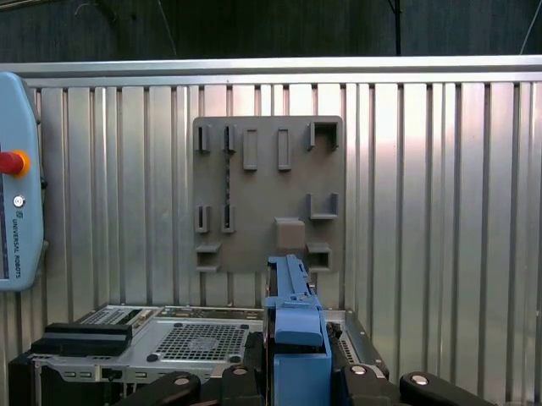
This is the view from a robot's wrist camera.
the depth at the spot at (136, 246)?
A. 48.0 cm B. 95.6 cm
A.

Depth to the spot at (329, 49), please.
A. 126.0 cm B. 71.2 cm C. 223.2 cm
A.

What's the distance to the spot at (162, 36) from the camera position?
A. 62.6 cm B. 128.8 cm C. 30.4 cm D. 264.9 cm
B.

Let me know the depth of the spot at (290, 29).
A. 258.0 cm B. 126.5 cm
B.

How much is the distance from the spot at (444, 331) to the spot at (353, 245)?
A. 18.0 cm B. 31.1 cm
A.

Estimate depth: the spot at (428, 274).
A. 152.7 cm B. 46.9 cm C. 84.6 cm
B.

What is the depth value of the spot at (444, 331)?
A. 47.2 cm B. 14.0 cm C. 25.7 cm
A.

